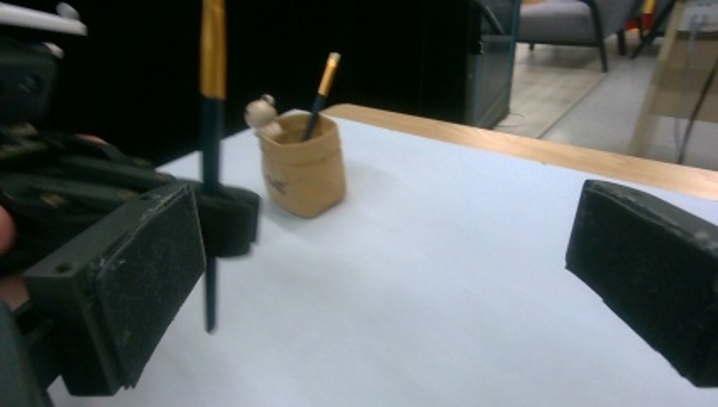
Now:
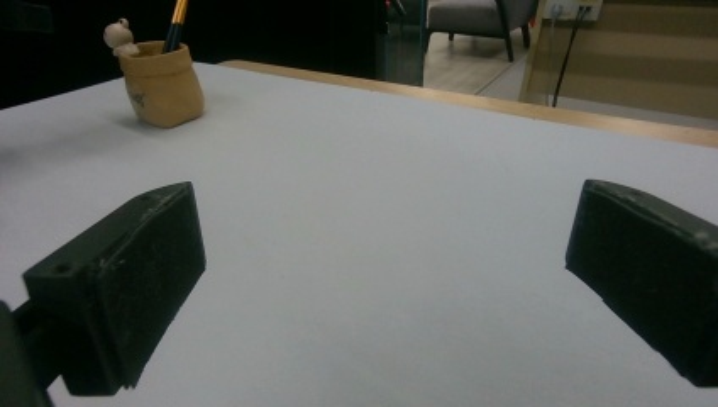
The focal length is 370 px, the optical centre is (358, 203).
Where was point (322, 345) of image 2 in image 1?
out of view
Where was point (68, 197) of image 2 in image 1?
[219, 338]
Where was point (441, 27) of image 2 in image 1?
[525, 38]
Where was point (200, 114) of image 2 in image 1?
[342, 198]
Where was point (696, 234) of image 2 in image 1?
on the gripper
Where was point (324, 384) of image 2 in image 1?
out of view
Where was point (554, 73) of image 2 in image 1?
[690, 93]
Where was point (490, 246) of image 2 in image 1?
out of view
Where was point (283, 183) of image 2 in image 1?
[499, 342]
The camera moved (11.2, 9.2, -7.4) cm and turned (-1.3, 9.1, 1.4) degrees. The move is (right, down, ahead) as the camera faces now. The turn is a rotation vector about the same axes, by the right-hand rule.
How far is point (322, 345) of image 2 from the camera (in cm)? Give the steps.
Match in image 1: out of view, so can't triangulate
Depth by eye ≈ 18.0 cm
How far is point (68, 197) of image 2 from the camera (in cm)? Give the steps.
Match in image 1: (219, 338)
Lens distortion: small
Without the rotation = (219, 338) rotated by (1.3, -9.1, -1.4) degrees = (152, 343)
Disparity in y = 343 − 197 = 146 px
Pixels from centre = 343 − 203 = 140 px
Depth = (focal length × move down − pixels from centre × move ahead) ÷ disparity = (370 × 9.2 − 140 × (-7.4)) ÷ 146 = (3404 − (-1036)) ÷ 146 = 4440 ÷ 146 = 30.4 cm
